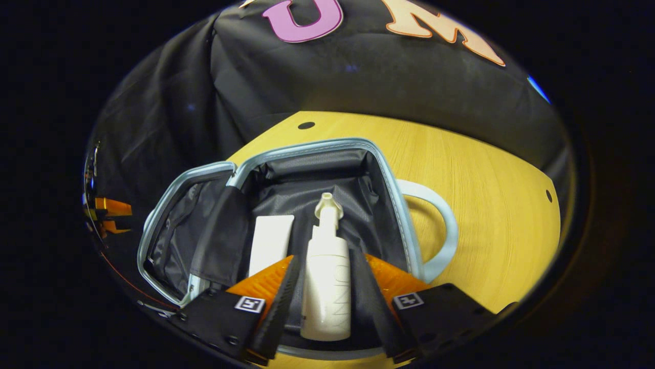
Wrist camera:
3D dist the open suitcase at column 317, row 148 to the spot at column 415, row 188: 16.3 centimeters
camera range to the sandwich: Not in this picture
